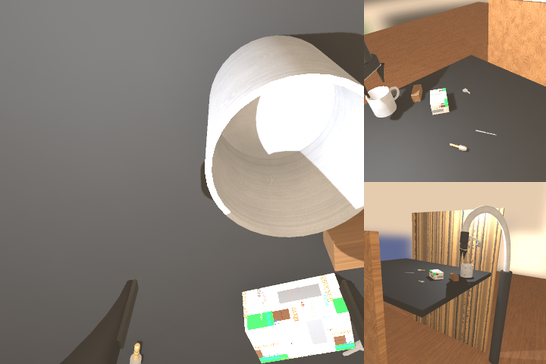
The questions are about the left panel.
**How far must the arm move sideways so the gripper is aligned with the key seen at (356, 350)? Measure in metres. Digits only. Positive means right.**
+0.156

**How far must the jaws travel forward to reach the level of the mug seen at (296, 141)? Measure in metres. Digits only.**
0.115

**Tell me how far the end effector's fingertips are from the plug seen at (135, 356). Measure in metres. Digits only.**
0.311

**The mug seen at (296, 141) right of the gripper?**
yes

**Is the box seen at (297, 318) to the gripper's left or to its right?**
right

